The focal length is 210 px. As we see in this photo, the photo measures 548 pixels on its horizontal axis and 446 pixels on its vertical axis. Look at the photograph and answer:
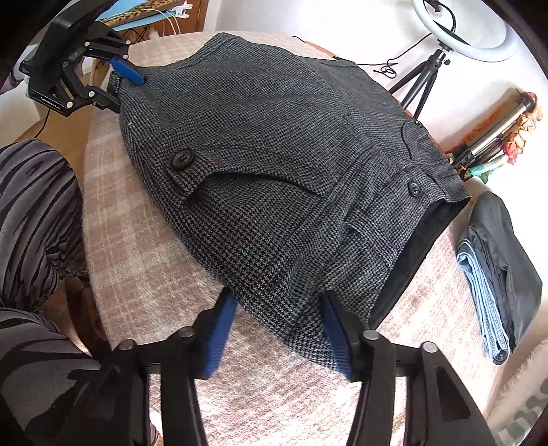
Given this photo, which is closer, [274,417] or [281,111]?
[274,417]

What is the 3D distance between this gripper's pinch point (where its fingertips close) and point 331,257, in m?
0.042

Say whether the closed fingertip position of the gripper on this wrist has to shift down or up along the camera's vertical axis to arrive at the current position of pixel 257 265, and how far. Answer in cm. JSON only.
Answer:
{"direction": "up", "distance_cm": 2.2}

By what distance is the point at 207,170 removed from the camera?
109 mm

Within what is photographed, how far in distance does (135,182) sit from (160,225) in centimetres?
4.3

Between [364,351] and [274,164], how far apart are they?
0.126 m

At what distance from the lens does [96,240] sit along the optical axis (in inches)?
4.03

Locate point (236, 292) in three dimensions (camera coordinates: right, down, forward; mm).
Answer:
(-20, 29, 106)

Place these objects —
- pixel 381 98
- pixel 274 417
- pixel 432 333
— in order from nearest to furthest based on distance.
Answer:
1. pixel 274 417
2. pixel 432 333
3. pixel 381 98

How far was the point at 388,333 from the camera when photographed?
0.134m

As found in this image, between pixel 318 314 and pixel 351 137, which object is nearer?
pixel 318 314

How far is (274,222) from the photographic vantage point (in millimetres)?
123

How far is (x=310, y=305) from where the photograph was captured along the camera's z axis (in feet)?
0.367

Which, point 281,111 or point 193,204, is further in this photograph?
point 281,111

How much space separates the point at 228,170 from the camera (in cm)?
11.9

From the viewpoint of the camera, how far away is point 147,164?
114mm

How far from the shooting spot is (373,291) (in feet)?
0.435

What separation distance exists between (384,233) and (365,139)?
0.103 meters

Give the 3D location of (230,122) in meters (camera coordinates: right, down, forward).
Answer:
(-0.036, -0.089, 0.148)

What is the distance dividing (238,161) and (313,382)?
14.6cm

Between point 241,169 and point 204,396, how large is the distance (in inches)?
5.37

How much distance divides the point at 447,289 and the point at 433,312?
1.73 inches

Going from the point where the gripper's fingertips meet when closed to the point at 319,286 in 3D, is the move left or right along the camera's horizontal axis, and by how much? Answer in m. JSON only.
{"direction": "right", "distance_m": 0.024}

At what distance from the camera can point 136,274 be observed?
0.104 m

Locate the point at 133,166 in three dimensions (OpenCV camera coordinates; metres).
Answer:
(-0.107, -0.052, 0.127)

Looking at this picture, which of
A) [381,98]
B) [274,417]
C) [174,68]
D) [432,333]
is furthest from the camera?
[381,98]

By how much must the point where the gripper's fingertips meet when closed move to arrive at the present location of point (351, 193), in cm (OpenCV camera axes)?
(5.8, -7.0, 2.9)
